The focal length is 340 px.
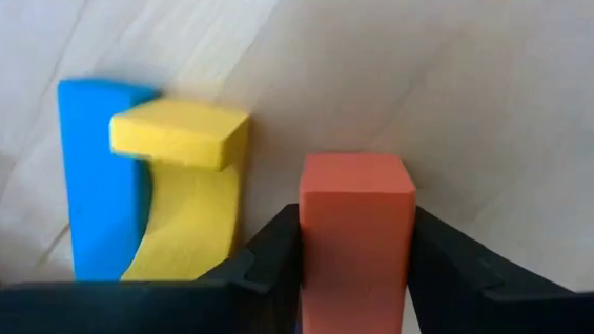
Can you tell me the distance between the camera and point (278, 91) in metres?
0.108

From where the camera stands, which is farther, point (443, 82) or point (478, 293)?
point (443, 82)

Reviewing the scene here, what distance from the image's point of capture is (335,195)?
82 mm

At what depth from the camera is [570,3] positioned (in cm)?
9.2

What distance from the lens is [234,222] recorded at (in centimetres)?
11.3

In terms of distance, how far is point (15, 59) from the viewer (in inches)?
4.39

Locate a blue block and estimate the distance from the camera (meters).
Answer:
[98,175], 0.108 meters

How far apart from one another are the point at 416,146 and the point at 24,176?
0.140m

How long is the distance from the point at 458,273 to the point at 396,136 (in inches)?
2.17

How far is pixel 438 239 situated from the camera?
0.077m

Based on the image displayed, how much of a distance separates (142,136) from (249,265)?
4.8 centimetres

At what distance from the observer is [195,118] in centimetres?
10.0

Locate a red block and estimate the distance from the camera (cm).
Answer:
(354, 236), 8.6 cm

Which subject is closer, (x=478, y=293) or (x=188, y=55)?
(x=478, y=293)

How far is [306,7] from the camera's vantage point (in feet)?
0.323

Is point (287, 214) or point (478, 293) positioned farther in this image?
point (287, 214)

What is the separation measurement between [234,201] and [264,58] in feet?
0.152

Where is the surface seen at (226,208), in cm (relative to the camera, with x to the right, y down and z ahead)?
(-2.3, 1.4, 11.2)

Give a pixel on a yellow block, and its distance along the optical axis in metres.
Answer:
(185,197), 0.112 metres

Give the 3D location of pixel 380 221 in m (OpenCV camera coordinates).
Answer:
(0.021, 0.013, 0.083)
